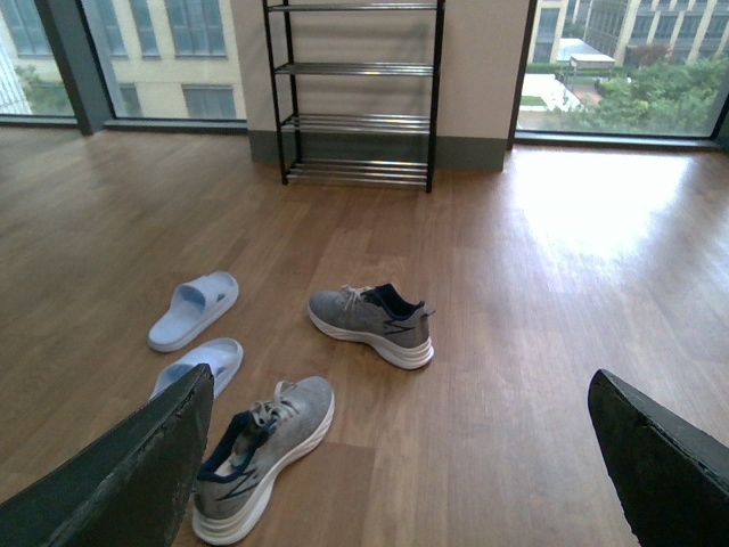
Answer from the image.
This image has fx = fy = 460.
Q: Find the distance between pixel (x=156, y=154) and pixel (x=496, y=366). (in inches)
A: 67.8 in.
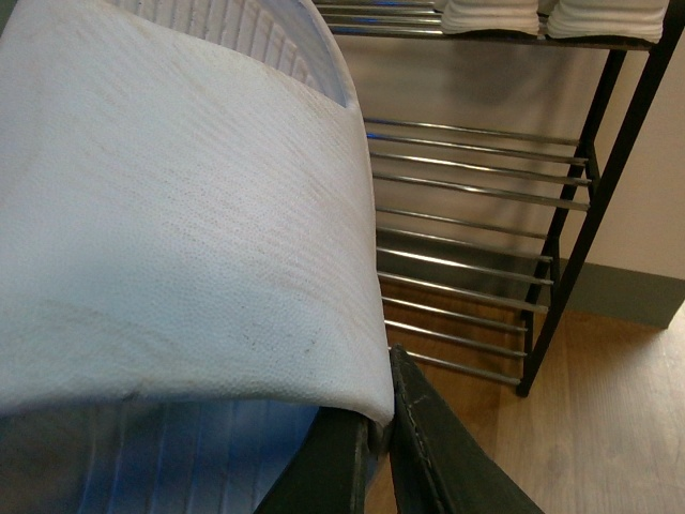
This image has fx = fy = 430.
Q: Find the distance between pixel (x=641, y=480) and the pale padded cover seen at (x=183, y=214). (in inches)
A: 27.7 in.
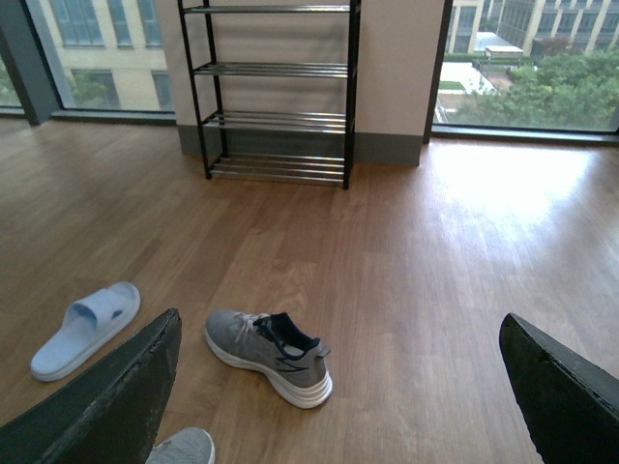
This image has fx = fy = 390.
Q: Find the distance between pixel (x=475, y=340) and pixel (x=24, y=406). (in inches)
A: 32.1 in.
